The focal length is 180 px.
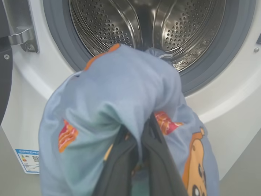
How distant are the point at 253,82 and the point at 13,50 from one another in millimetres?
431

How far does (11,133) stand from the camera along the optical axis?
417 millimetres

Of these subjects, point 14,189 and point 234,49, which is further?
point 14,189

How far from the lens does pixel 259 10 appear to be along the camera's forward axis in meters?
0.256

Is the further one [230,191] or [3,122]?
[230,191]

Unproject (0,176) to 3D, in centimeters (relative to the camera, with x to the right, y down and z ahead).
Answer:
(-36.2, 21.8, 53.7)

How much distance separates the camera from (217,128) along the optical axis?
399mm

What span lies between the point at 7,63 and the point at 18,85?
8.3 centimetres

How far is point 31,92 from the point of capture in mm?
342

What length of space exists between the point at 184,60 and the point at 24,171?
0.504 meters

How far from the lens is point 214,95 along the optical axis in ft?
1.188

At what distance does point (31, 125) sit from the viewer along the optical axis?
395 millimetres

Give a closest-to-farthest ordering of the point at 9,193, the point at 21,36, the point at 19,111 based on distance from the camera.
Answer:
the point at 21,36 → the point at 19,111 → the point at 9,193

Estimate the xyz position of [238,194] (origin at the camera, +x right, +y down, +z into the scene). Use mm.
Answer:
(322, 289, 528)

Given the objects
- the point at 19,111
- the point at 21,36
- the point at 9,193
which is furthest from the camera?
the point at 9,193

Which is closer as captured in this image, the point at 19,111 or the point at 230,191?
the point at 19,111

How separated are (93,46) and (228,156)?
434 mm

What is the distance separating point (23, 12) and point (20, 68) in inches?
3.88

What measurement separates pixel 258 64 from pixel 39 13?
0.386m

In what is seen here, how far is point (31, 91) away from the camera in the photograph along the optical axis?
341 millimetres

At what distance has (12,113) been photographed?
1.242 ft

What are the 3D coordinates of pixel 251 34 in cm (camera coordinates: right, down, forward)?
(20.7, -10.8, 28.1)

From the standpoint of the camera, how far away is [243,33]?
28.0 centimetres
